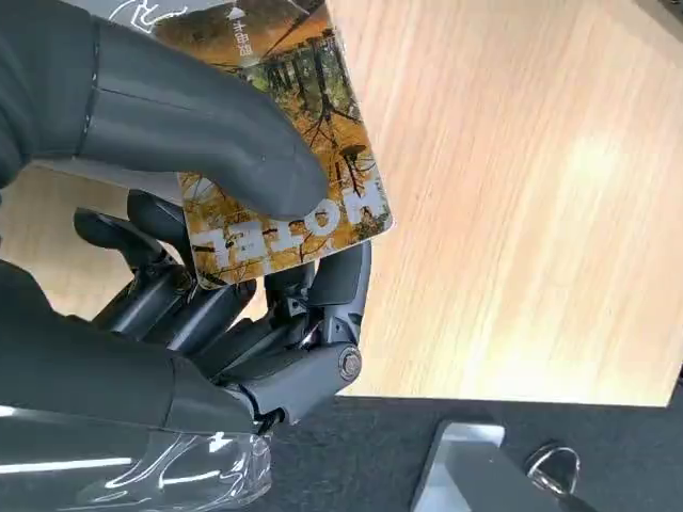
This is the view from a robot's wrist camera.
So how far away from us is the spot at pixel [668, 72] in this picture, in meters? 0.342 meters
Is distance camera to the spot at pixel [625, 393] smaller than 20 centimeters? no
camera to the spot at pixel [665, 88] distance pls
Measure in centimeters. 34.5 centimeters
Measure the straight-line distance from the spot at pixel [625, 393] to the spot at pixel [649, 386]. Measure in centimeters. 3.5 centimeters
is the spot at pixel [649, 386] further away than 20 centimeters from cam yes
